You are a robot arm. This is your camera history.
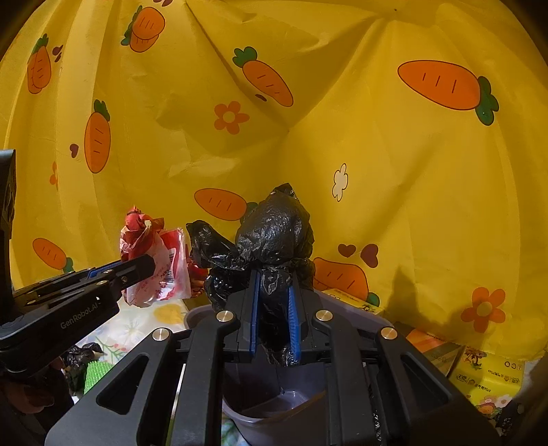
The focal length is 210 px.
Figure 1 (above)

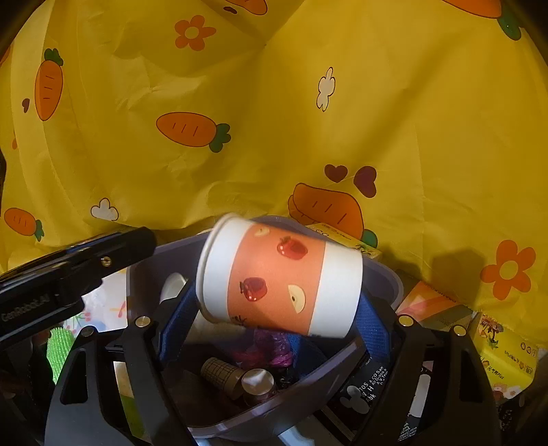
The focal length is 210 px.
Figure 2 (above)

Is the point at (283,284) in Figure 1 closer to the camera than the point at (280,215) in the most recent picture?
Yes.
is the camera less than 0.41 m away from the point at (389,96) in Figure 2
Yes.
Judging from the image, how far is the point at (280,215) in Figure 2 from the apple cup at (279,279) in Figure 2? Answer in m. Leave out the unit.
0.394
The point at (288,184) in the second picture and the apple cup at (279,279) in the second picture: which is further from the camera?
point at (288,184) in the second picture
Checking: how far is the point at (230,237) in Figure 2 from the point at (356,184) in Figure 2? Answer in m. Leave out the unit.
0.262
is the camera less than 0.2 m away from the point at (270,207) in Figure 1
Yes.
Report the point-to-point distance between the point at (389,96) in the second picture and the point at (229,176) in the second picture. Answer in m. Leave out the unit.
0.382
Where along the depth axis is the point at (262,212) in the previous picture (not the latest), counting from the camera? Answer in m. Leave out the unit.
0.130
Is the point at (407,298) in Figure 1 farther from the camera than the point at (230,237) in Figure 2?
Yes.
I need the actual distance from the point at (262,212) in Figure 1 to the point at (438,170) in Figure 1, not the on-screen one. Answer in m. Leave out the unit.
0.274
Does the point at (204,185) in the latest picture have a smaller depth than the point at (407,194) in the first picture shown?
No.
